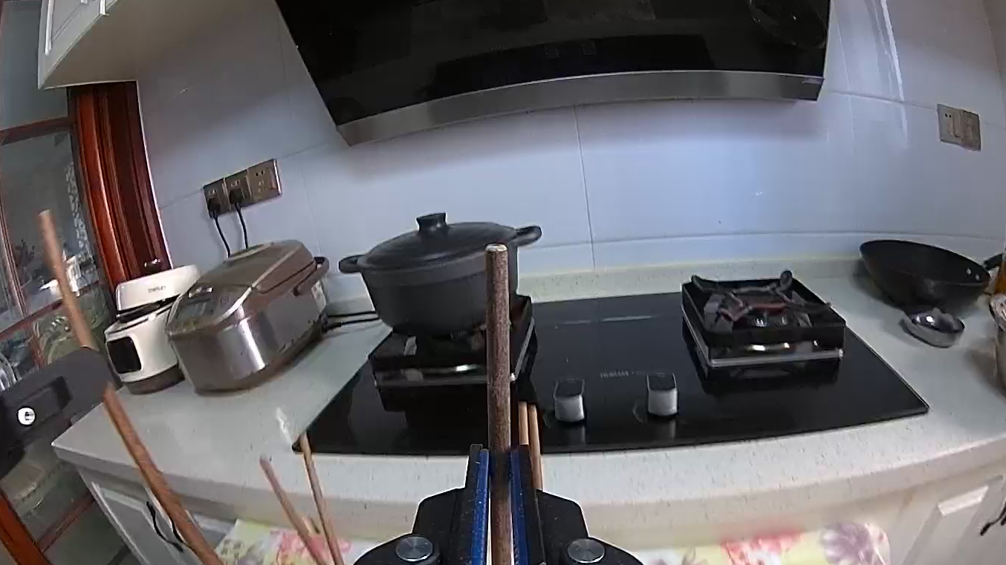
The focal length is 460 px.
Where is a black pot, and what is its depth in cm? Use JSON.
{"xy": [427, 285], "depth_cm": 56.8}
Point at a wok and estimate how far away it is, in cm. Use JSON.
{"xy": [889, 261], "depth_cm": 61.2}
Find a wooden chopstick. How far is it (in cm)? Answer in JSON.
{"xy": [122, 422], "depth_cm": 11.5}
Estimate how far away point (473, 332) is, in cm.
63.2
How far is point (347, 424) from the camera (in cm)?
56.9
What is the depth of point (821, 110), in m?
0.659
